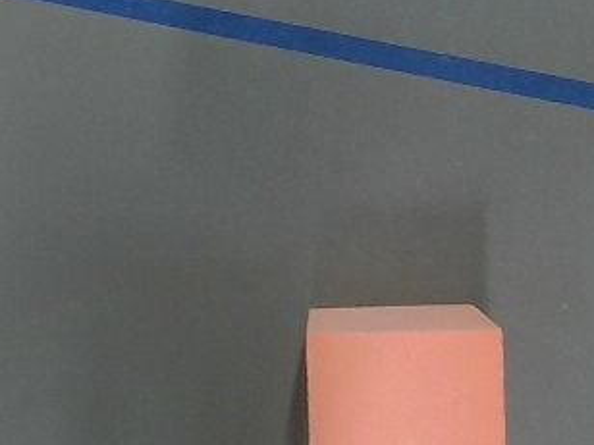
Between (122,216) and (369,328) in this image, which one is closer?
(369,328)

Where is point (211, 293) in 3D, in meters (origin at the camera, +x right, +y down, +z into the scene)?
(-0.033, 0.027, 0.349)

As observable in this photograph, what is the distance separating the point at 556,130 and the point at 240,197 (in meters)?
0.13

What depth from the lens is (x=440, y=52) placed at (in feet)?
1.12

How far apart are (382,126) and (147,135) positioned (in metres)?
0.09

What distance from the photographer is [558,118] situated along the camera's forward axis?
0.34 meters

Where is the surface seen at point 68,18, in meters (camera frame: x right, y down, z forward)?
(-0.089, -0.080, 0.348)

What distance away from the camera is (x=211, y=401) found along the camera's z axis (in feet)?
1.15

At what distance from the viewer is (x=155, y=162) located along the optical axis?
1.142ft

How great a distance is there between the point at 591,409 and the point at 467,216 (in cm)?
8.7

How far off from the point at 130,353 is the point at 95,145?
3.19 inches

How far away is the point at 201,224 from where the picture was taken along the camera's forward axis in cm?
34.8

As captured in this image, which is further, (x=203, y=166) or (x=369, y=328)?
(x=203, y=166)

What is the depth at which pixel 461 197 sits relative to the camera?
0.34m

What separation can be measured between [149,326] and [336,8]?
0.14m

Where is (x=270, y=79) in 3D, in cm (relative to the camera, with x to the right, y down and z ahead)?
(-1.0, -5.6, 34.5)

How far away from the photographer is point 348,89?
0.34m

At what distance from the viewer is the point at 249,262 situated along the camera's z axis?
1.142ft

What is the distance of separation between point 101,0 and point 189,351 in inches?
5.53

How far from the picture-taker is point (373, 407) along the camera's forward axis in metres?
0.29
